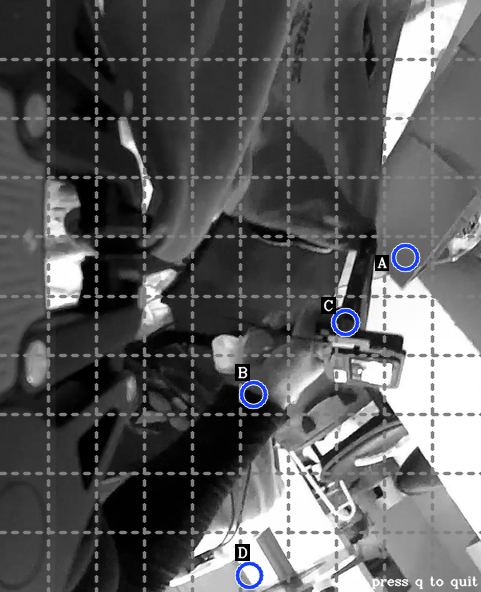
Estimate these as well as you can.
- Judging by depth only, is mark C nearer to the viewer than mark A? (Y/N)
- Y
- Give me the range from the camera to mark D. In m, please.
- 2.918 metres
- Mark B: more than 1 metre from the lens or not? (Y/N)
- N
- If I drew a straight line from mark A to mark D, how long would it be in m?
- 3.236 metres
